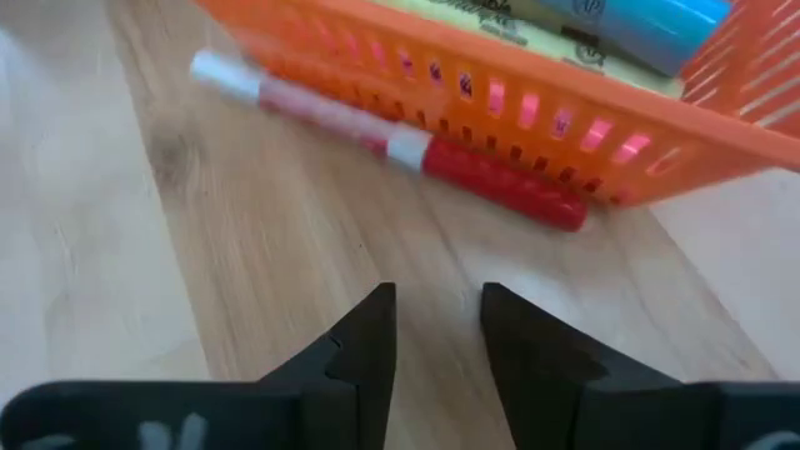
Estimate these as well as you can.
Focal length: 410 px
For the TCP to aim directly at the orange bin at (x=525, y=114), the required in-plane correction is 15 mm to the right and 48 mm up.
